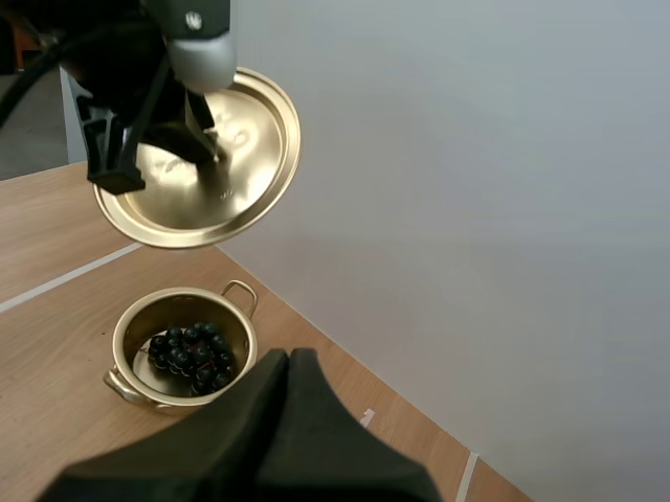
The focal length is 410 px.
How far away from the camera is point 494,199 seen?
17.01 inches

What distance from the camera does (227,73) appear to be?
0.609 ft

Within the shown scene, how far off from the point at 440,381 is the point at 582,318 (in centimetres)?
21.8

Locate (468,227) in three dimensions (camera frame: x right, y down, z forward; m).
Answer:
(0.149, -0.032, 0.462)

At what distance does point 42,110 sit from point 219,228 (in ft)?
6.880

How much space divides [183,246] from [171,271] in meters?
0.368

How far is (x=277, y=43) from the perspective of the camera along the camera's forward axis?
48.4cm

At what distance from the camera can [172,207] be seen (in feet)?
1.048

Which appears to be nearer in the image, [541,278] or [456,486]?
[541,278]

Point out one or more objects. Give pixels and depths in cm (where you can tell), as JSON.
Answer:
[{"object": "held lid", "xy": [200, 167], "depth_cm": 32.7}, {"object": "pot", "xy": [168, 389]}]

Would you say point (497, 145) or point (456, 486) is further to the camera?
point (456, 486)

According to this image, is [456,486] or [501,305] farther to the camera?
[456,486]

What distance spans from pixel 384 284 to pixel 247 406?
48.9cm

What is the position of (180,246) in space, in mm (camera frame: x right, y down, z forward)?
(-118, -7, 303)

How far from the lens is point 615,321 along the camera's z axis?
1.387ft

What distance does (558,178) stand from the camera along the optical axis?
39.2cm

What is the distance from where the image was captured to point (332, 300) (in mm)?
625

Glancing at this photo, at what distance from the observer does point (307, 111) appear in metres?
0.504
